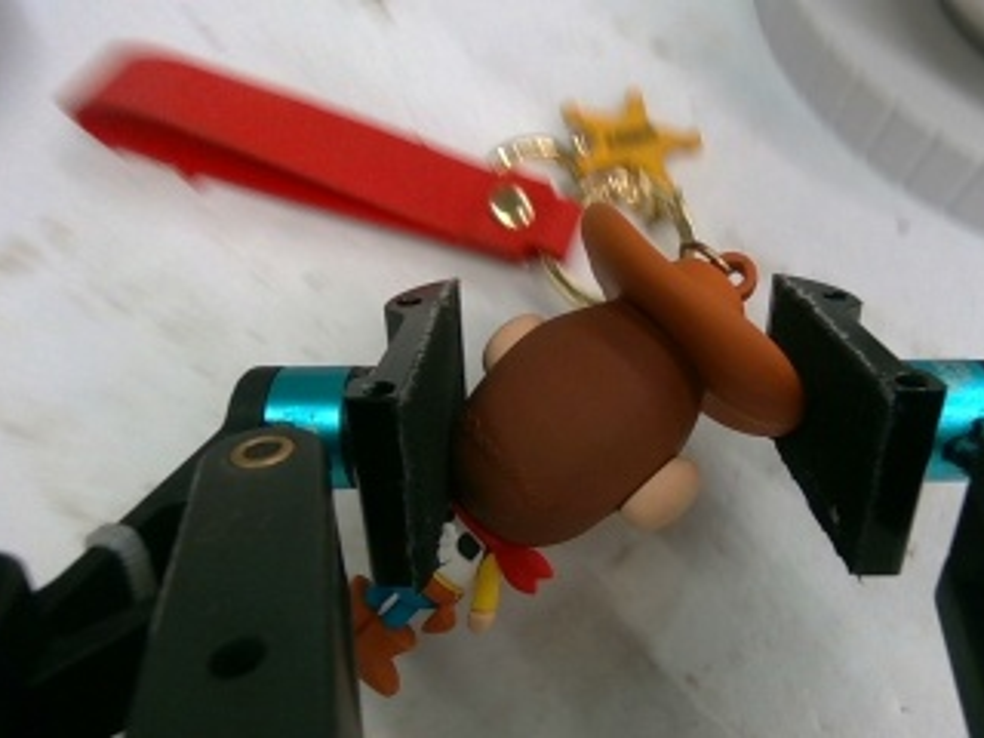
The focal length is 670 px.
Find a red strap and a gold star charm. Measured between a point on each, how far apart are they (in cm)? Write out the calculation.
Red strap: at (170, 112), depth ≈ 12.9 cm
Gold star charm: at (622, 142), depth ≈ 14.0 cm
Gap in the image plane ≈ 8.9 cm
Depth gap = 14.0 - 12.9 = 1.1 cm
Total distance = √(gap in the image plane² + depth gap²) = √(8.9² + 1.1²) = 9.0 cm
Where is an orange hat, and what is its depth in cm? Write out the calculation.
Location: (684, 293)
Edges: (636, 227), (799, 420)
Size in pixels = √((799 - 636)² + (420 - 227)²) = 253 px
True size ≈ 3.3 cm
Distance from the camera = focal length × true size / size in pixels = 670 × 3.3 / 253 = 8.7 cm
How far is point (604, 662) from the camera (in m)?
0.100
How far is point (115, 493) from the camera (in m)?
0.110
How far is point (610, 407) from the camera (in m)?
0.079
